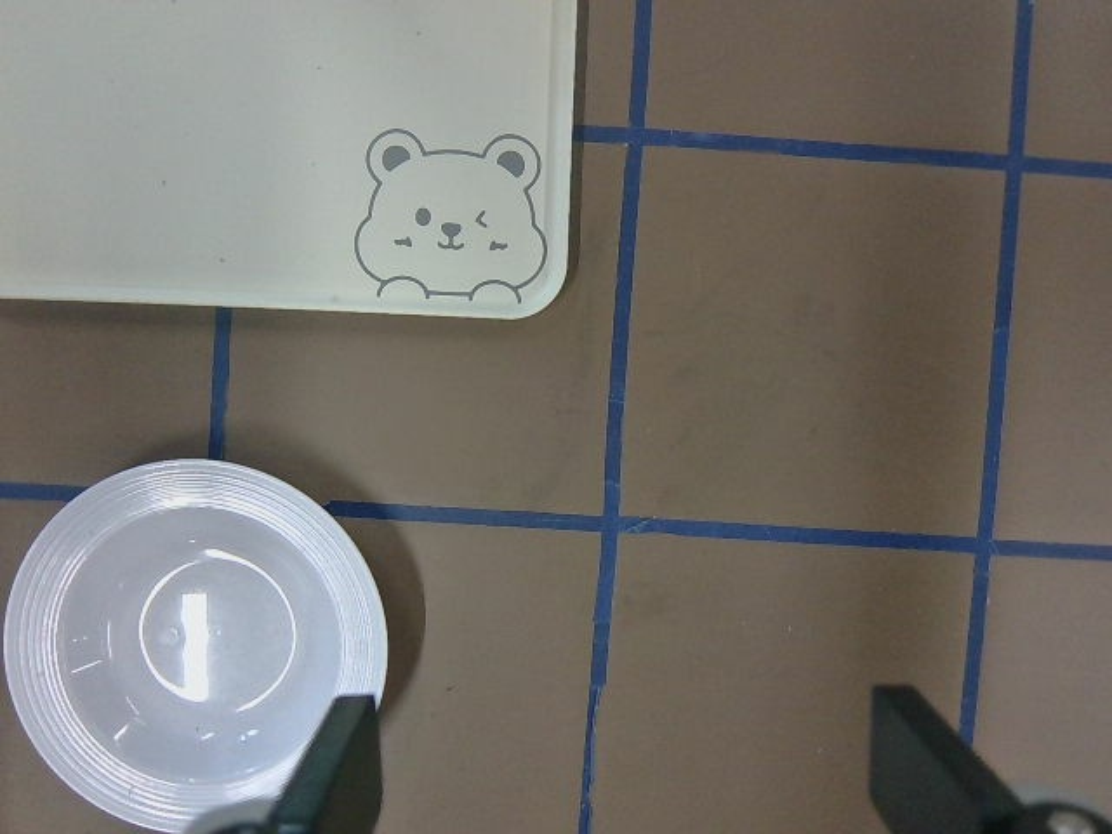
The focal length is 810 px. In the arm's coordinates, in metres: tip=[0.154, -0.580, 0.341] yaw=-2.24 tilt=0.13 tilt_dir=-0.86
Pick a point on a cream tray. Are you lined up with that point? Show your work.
Cream tray: pixel (259, 138)
Going straight down, the gripper lands at: (568, 516)
Offset right in the picture ≈ -0.183 m
Offset up in the picture ≈ 0.236 m
Picture right, in the arm's axes = (cos(yaw), sin(yaw)) = (cos(-2.24), sin(-2.24)) = (-0.620, -0.784)
Picture up, in the arm's axes = (-sin(yaw), cos(yaw)) = (0.784, -0.620)
Move = offset right × picture right + offset up × picture up = -0.183 × (-0.620, -0.784) + 0.236 × (0.784, -0.620) = (0.298, -0.003) m
New position = tip + move = (0.154, -0.580) + (0.298, -0.003) = (0.452, -0.583) m
Length of the move = √(0.298² + (-0.003)²) = 0.298 m
Lined up (within 0.02 m)? 0.298 ≥ 0.02, so no
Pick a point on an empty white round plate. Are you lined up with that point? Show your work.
Empty white round plate: pixel (190, 669)
Going straight down, the gripper lands at: (568, 516)
Offset right in the picture ≈ -0.237 m
Offset up in the picture ≈ -0.089 m
Picture right, in the arm's axes = (cos(yaw), sin(yaw)) = (cos(-2.24), sin(-2.24)) = (-0.620, -0.784)
Picture up, in the arm's axes = (-sin(yaw), cos(yaw)) = (0.784, -0.620)
Move = offset right × picture right + offset up × picture up = -0.237 × (-0.620, -0.784) + (-0.089) × (0.784, -0.620) = (0.077, 0.241) m
New position = tip + move = (0.154, -0.580) + (0.077, 0.241) = (0.231, -0.339) m
Length of the move = √(0.077² + 0.241²) = 0.253 m
Lined up (within 0.02 m)? 0.253 ≥ 0.02, so no
